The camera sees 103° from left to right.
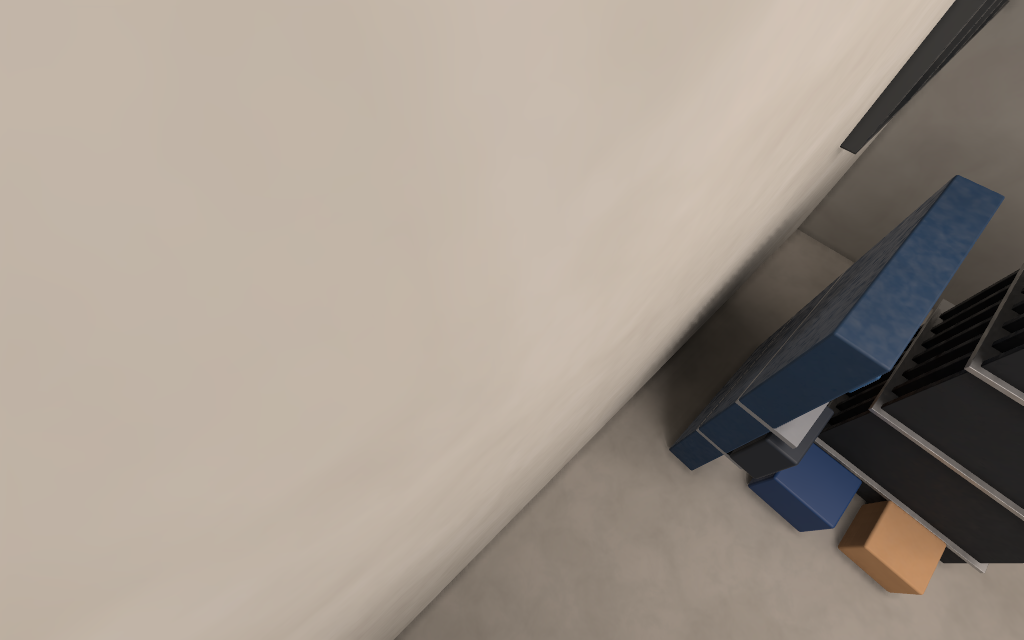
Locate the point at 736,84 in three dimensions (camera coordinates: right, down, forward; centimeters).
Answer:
(22.8, -23.9, 41.5)

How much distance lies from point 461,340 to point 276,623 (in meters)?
0.480

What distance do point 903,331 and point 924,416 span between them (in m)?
0.985

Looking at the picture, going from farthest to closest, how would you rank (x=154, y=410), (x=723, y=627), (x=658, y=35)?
(x=723, y=627) > (x=658, y=35) > (x=154, y=410)

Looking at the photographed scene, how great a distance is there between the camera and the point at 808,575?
2271 millimetres

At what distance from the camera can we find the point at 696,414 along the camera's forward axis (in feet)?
8.974

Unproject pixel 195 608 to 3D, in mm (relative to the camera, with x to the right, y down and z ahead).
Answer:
(-263, 240, 340)

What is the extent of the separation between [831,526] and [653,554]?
3.012 ft

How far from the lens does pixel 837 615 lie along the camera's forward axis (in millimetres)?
2179

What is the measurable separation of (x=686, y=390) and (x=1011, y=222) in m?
2.242

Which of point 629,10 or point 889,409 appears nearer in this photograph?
point 629,10

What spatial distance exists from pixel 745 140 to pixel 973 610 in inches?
127.62

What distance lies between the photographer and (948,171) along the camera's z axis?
265.1 cm

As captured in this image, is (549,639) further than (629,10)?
Yes

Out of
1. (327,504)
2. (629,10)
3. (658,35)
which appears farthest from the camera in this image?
(327,504)

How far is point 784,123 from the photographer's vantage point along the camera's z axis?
2.203 ft

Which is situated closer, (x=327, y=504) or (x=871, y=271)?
(x=327, y=504)

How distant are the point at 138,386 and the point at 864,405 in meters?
2.965

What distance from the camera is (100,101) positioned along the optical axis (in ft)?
0.359

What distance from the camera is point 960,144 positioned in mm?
2538

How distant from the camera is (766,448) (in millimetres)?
1850

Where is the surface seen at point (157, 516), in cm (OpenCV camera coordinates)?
(-20.2, 11.2, 23.3)

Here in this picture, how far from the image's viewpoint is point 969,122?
96.68 inches
